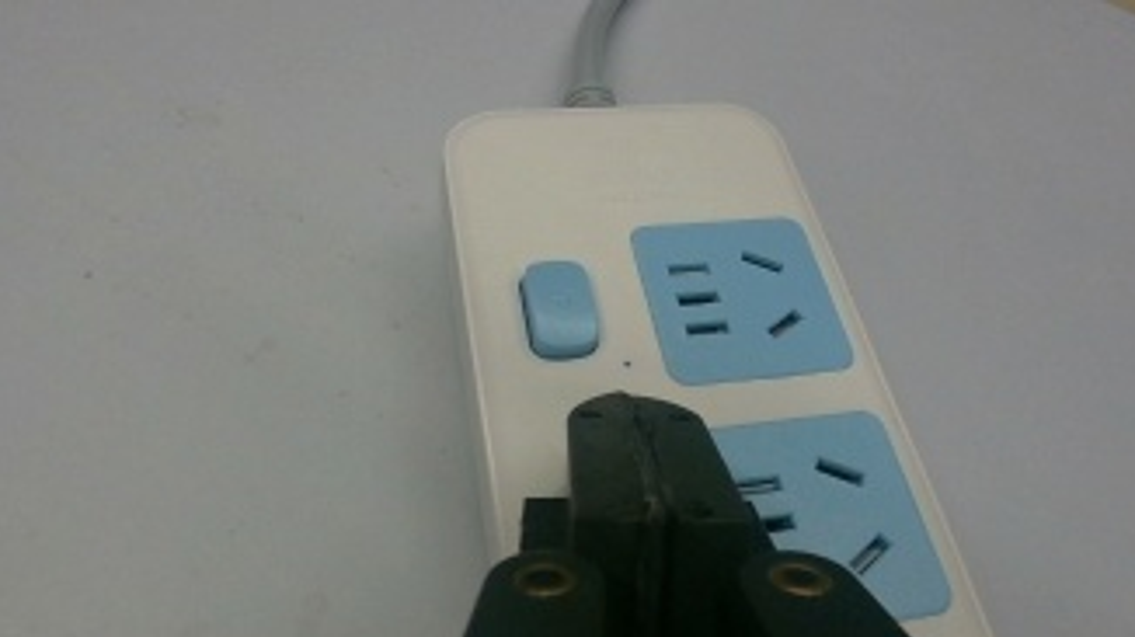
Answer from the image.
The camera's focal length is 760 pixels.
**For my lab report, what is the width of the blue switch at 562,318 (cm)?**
1.1 centimeters

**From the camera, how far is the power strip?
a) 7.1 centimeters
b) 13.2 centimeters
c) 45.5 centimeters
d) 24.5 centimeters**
b

